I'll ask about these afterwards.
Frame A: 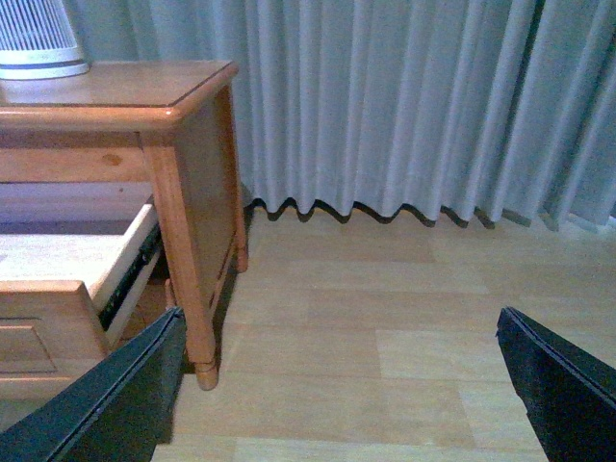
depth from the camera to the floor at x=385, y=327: 837 millimetres
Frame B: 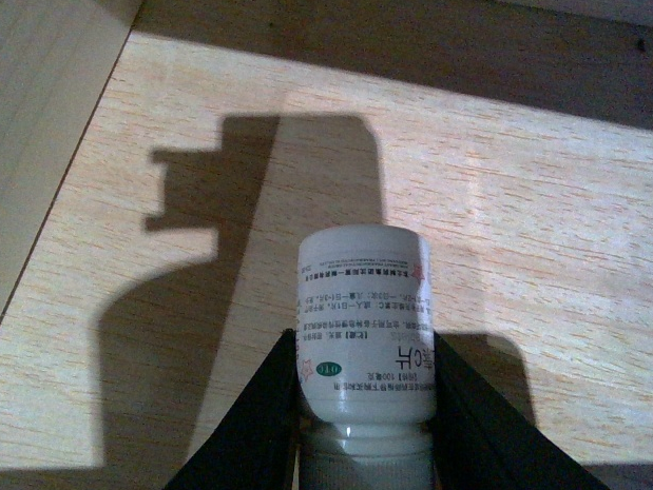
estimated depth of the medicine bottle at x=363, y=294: 81 millimetres
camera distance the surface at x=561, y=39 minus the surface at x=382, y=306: 55 millimetres
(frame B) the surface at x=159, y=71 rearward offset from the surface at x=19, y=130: 33 millimetres
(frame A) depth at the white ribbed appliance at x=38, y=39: 600 millimetres
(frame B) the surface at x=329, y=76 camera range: 131 millimetres
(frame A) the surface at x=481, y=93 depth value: 996 millimetres
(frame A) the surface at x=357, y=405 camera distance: 678 millimetres
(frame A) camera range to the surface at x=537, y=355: 85 millimetres
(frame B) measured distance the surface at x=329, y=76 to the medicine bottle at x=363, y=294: 80 millimetres
